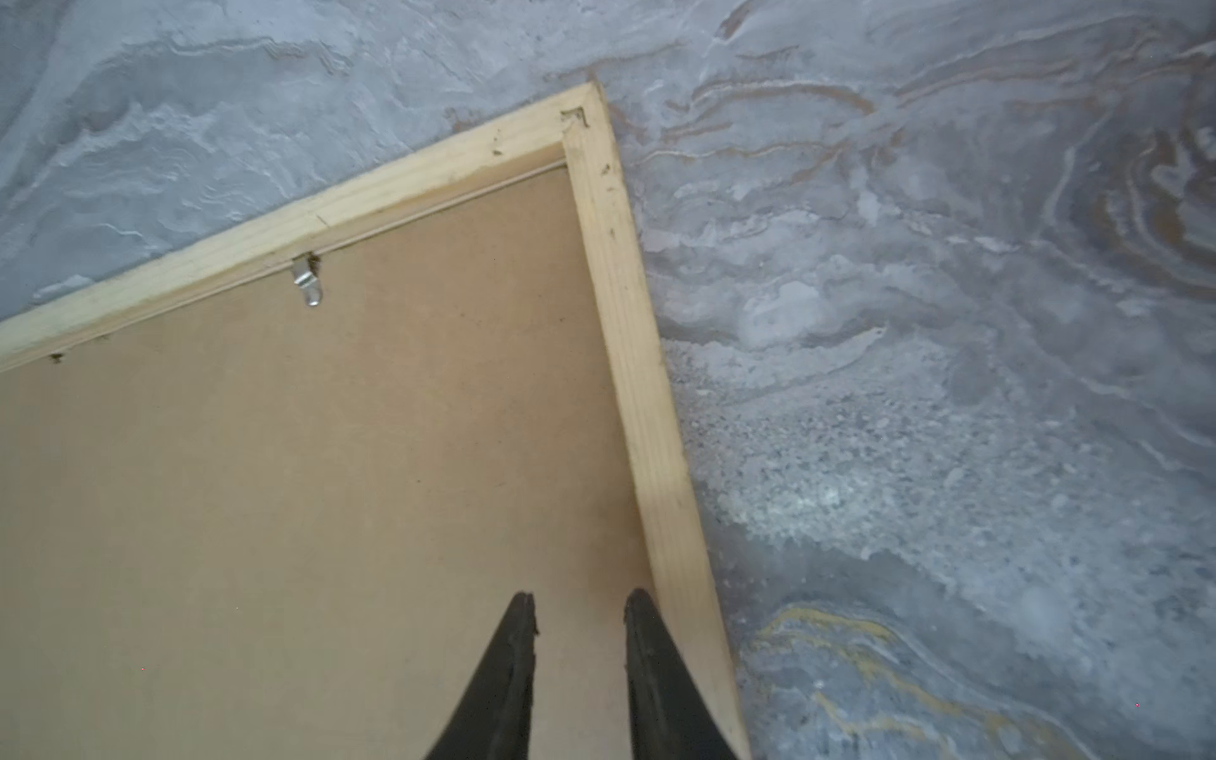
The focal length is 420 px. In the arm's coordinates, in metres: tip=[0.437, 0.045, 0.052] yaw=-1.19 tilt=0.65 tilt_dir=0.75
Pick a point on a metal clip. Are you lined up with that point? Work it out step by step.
Metal clip: at (306, 262)
Where the gripper would land if lowered straight down: (602, 571)
Gap right in the picture ≈ -0.108 m
Gap up in the picture ≈ 0.096 m
Picture right, in the arm's axes = (cos(yaw), sin(yaw)) = (cos(-1.19), sin(-1.19)) = (0.372, -0.928)
Picture up, in the arm's axes = (-sin(yaw), cos(yaw)) = (0.928, 0.372)
Move = gap right × picture right + gap up × picture up = -0.108 × (0.372, -0.928) + 0.096 × (0.928, 0.372) = (0.049, 0.136) m
New position = tip + move = (0.437, 0.045) + (0.049, 0.136) = (0.486, 0.181) m
Length of the move = √(0.049² + 0.136²) = 0.145 m
Lined up (within 0.02 m)? 0.145 ≥ 0.02, so no
